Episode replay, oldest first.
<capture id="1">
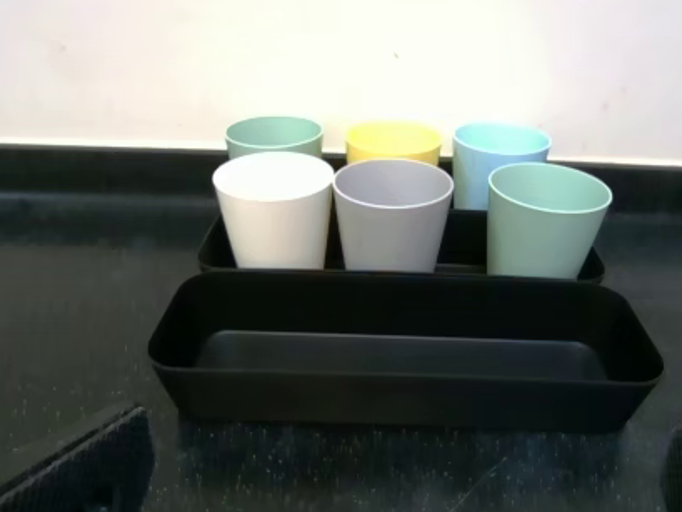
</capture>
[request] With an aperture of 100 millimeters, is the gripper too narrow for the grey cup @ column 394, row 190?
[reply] No.
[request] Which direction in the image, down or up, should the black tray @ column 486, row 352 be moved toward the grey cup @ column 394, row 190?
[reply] up
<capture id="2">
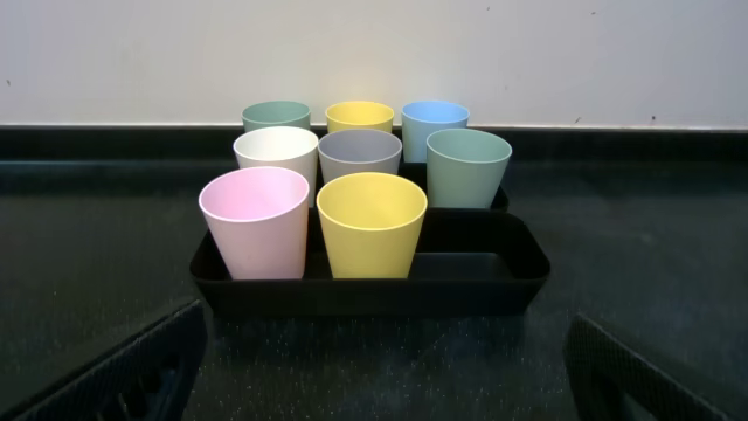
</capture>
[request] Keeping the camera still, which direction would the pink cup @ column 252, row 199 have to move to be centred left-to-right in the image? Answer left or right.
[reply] right
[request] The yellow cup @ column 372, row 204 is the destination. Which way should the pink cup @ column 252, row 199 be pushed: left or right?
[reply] right
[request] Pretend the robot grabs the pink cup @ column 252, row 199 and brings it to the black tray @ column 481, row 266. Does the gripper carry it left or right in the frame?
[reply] right
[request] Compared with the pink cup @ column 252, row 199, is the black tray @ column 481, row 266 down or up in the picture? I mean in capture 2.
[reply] down
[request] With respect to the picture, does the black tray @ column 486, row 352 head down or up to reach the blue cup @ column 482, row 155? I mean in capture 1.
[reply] up
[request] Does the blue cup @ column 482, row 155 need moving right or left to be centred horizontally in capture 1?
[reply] left
